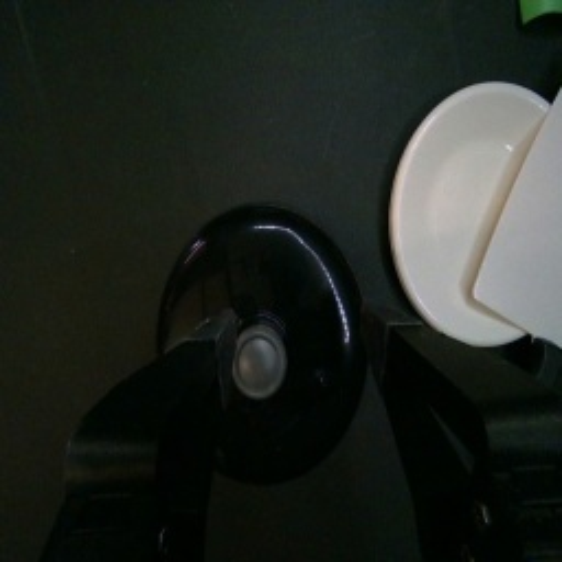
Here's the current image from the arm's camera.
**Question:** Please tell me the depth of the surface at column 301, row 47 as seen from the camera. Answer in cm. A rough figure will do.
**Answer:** 19

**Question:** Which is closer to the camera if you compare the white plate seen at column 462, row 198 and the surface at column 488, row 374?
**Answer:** surface at column 488, row 374

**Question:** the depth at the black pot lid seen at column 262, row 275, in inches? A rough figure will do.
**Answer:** 7

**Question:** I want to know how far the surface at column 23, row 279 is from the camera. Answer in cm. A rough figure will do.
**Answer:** 20

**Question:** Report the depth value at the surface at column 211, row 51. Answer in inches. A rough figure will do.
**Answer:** 7

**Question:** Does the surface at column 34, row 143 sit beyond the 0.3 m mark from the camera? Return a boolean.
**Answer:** False

